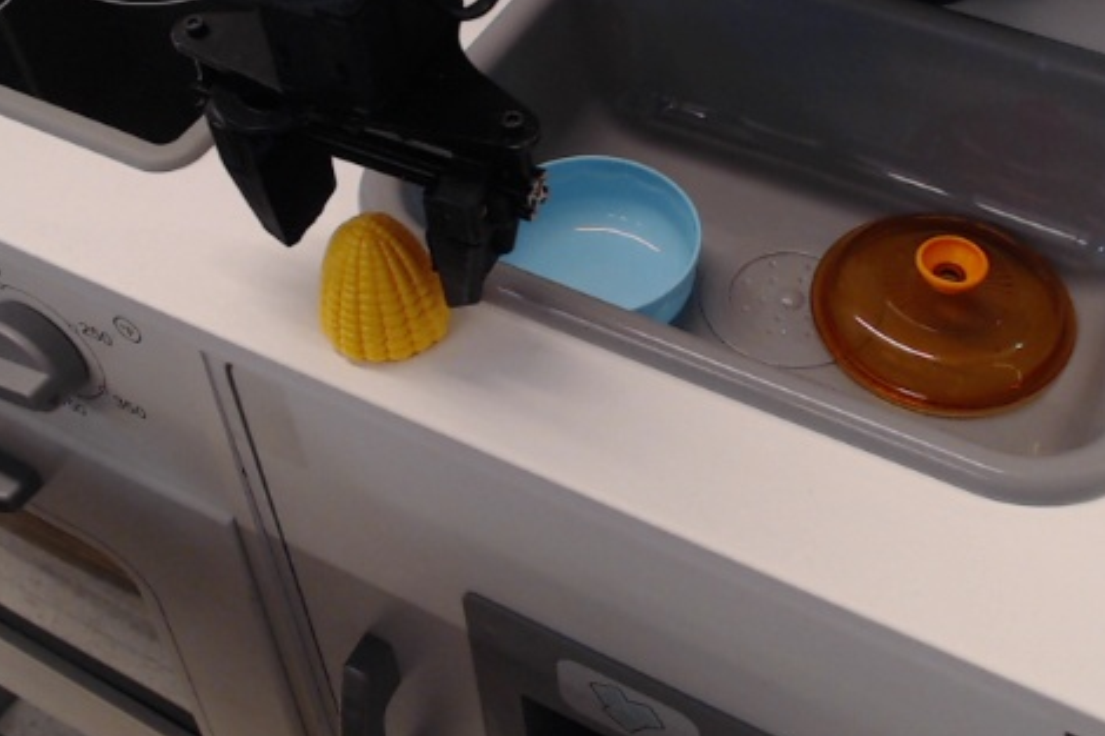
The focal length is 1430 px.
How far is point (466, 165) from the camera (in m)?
0.349
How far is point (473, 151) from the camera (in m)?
0.349
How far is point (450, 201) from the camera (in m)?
0.347
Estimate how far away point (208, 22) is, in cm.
36.6
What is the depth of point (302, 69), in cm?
33.7
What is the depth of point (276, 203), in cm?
39.0
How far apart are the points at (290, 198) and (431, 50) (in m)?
0.069
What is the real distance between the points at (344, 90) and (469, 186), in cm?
3.7
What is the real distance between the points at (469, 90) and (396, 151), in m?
0.027
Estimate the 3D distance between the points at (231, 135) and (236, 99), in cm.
0.9
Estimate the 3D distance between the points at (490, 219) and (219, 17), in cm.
8.8
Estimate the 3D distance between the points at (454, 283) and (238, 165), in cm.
6.5
